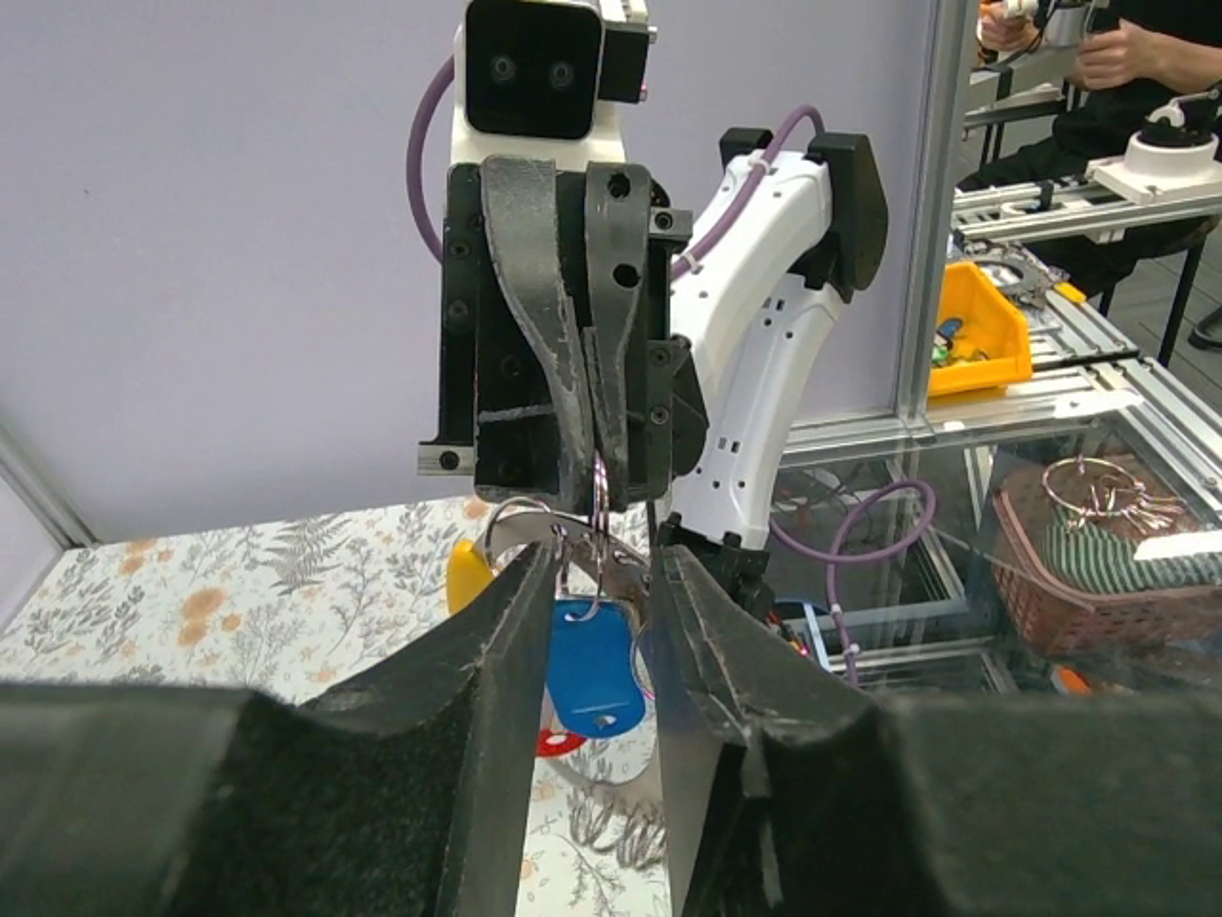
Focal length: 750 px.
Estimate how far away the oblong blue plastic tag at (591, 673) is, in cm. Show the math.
Actual size ≈ 3.1 cm
Edges: (578, 599), (604, 738)
Size in pixels = √((604 - 578)² + (738 - 599)²) = 141 px
Distance from the camera = focal length × actual size / size in pixels = 750 × 3.1 / 141 = 16.5 cm
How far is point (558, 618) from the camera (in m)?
0.15
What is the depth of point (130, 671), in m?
0.72
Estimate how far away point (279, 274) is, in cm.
73.6
